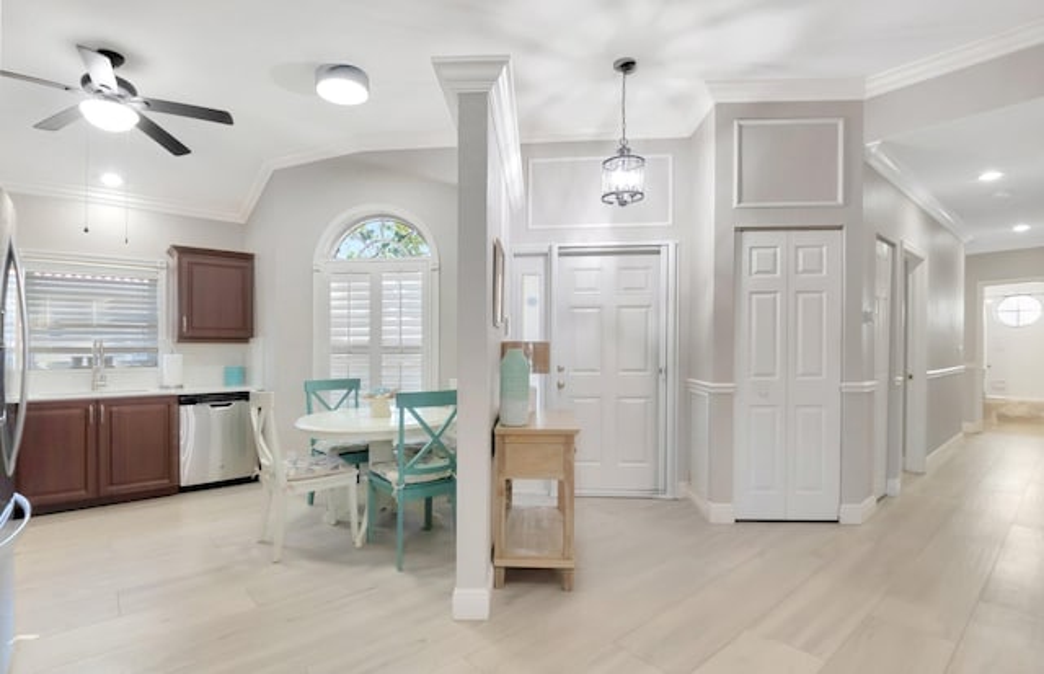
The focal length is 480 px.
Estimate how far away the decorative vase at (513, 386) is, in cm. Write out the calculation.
Opposite edges: (515, 347), (514, 425)
True span ≈ 39.9 cm
Apparent span = √((515 - 514)² + (425 - 347)²) = 78 px
Distance = focal length × true span / apparent span = 480 × 39.9 / 78 = 245.5 cm
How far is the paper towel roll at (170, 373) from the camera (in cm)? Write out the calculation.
Opposite edges: (172, 353), (171, 388)
True span ≈ 31.9 cm
Apparent span = √((172 - 171)² + (388 - 353)²) = 35 px
Distance = focal length × true span / apparent span = 480 × 31.9 / 35 = 437.5 cm
